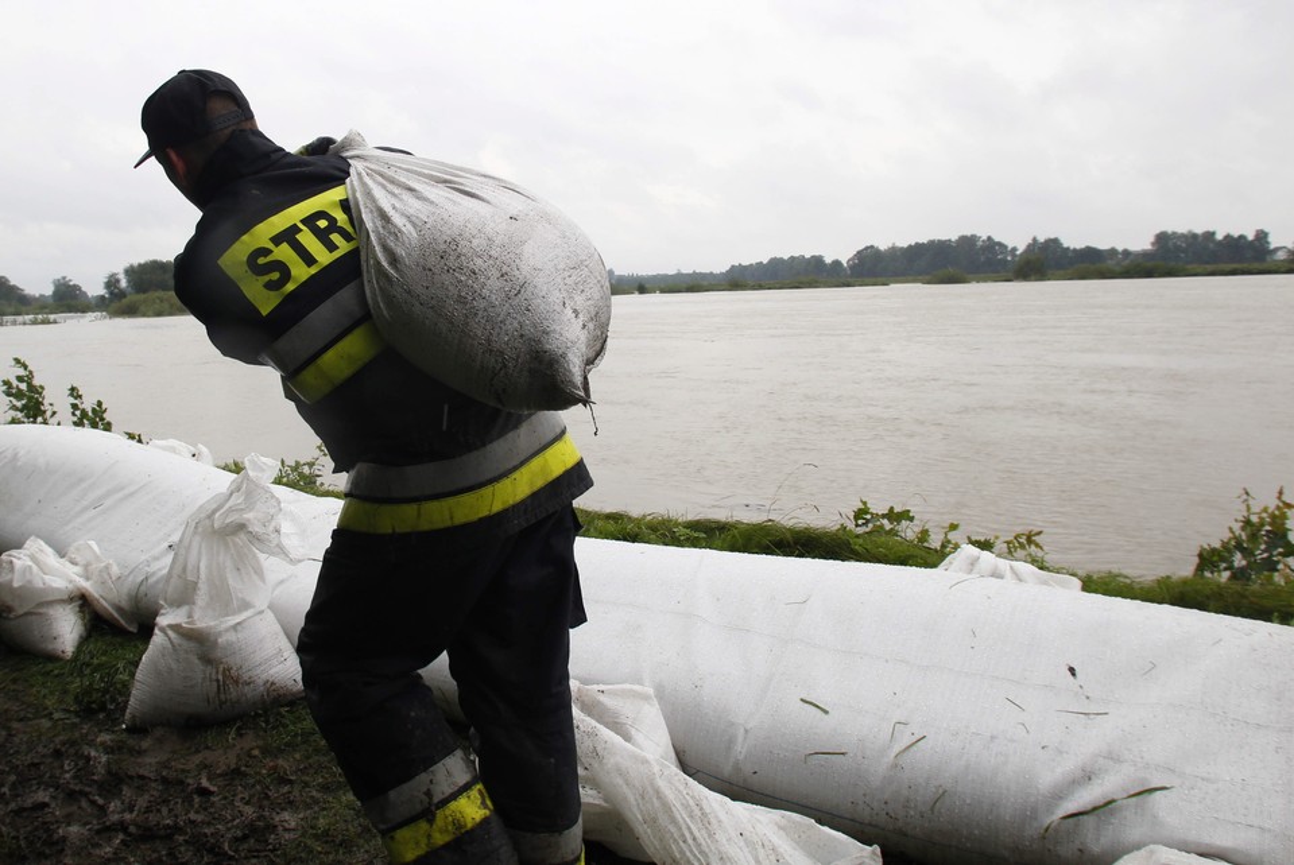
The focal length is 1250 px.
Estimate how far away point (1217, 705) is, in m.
2.184
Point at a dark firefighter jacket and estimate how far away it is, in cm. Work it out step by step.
Location: (345, 364)
Edges: (200, 178), (511, 530)
Apparent size = √((511 − 200)² + (530 − 178)²) = 470 px
Real size ≈ 72.9 cm
Depth = focal length × real size ÷ apparent size = 1250 × 72.9 ÷ 470 = 193.9 cm
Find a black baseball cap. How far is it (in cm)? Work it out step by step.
Location: (188, 109)
Edges: (144, 131), (237, 85)
Apparent size = √((237 − 144)² + (131 − 85)²) = 104 px
Real size ≈ 16.4 cm
Depth = focal length × real size ÷ apparent size = 1250 × 16.4 ÷ 104 = 197.1 cm
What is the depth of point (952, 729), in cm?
231.0
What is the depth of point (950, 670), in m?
2.409
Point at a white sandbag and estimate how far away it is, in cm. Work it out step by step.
Location: (477, 280)
Edges: (334, 146), (588, 383)
Apparent size = √((588 − 334)² + (383 − 146)²) = 347 px
Real size ≈ 51.4 cm
Depth = focal length × real size ÷ apparent size = 1250 × 51.4 ÷ 347 = 185.2 cm
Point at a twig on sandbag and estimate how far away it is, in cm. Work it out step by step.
Location: (1104, 806)
Edges: (1042, 830), (1170, 787)
Apparent size = √((1170 − 1042)² + (830 − 787)²) = 135 px
Real size ≈ 23.0 cm
Depth = focal length × real size ÷ apparent size = 1250 × 23.0 ÷ 135 = 213.0 cm
